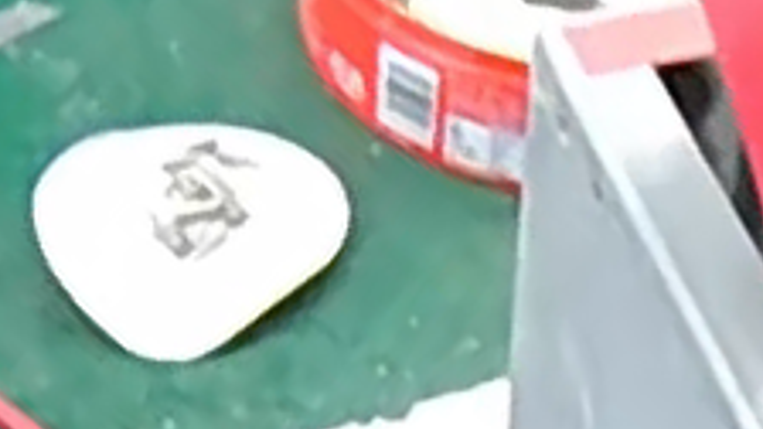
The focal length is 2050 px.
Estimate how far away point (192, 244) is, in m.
0.765
